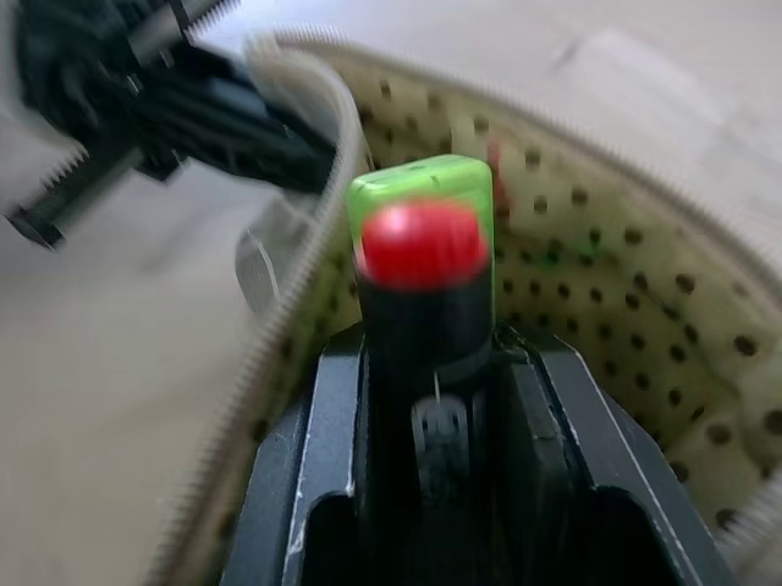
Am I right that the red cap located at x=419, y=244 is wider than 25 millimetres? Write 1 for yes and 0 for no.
0
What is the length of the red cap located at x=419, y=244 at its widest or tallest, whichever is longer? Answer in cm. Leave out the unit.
1.7
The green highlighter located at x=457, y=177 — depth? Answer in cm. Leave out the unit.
7.5
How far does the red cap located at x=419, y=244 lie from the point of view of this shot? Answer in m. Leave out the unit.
0.064
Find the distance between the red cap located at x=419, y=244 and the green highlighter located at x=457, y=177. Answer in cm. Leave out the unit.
1.7
